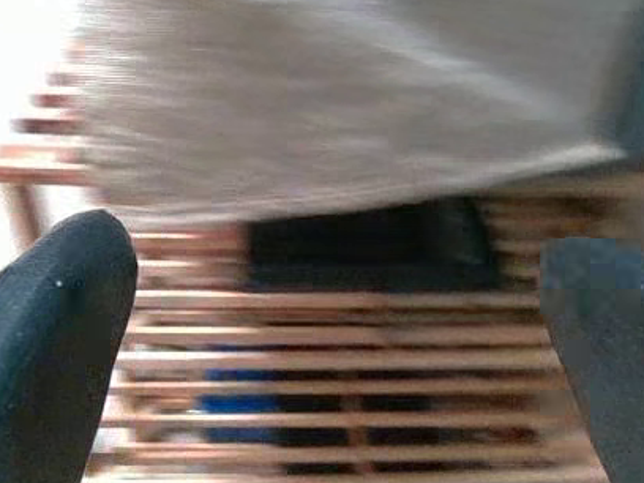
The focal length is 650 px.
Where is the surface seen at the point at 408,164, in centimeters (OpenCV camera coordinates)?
(4.9, -4.4, 36.7)

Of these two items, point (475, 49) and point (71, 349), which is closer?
point (71, 349)

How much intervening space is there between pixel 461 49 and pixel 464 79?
19 mm

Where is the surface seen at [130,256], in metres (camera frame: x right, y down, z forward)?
(-0.030, 0.002, 0.099)

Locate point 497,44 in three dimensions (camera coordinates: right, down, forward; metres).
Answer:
(0.094, -0.105, 0.340)

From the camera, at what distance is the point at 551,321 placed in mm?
102

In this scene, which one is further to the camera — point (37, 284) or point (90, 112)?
point (90, 112)

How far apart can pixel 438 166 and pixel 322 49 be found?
11.1 centimetres

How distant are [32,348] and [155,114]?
0.863 feet

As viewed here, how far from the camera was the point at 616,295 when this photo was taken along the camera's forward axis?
0.081 m

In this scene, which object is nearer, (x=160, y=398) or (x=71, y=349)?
(x=71, y=349)

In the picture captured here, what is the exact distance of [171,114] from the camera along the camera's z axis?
1.026 ft

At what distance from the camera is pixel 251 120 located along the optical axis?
0.323 metres

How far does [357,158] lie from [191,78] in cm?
10.3

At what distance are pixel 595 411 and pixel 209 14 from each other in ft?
0.789

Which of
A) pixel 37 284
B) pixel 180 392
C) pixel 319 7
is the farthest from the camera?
pixel 180 392

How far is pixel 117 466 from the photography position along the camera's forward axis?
31.32 inches

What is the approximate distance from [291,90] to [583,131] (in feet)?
0.681

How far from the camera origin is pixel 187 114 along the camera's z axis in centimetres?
31.4

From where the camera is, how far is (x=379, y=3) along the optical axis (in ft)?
0.972

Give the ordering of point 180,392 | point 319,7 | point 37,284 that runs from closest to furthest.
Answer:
point 37,284, point 319,7, point 180,392

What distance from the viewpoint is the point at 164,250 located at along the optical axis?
753mm

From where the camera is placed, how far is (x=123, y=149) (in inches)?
12.74
